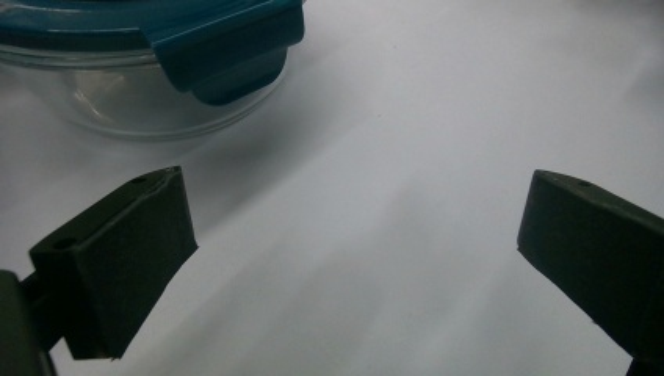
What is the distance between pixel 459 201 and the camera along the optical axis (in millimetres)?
154

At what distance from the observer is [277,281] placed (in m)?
0.126

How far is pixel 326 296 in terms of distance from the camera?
125mm

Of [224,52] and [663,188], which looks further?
[663,188]

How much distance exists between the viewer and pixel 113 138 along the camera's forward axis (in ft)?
0.502

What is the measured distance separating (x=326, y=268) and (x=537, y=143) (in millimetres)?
132

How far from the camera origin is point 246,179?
14.8 cm

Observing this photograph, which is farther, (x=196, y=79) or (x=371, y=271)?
(x=371, y=271)

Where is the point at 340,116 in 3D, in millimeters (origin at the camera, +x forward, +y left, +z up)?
(174, -4, 37)

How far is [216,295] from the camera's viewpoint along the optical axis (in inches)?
4.76

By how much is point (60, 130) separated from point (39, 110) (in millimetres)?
17

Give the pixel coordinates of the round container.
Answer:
(149, 71)

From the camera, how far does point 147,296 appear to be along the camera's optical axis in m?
0.070

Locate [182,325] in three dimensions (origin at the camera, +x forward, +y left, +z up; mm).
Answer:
(115, 51, -46)

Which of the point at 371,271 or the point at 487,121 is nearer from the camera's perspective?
the point at 371,271

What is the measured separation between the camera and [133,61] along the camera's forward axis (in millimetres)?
105

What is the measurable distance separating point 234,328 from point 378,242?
2.47 inches

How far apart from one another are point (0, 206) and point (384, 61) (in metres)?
0.192
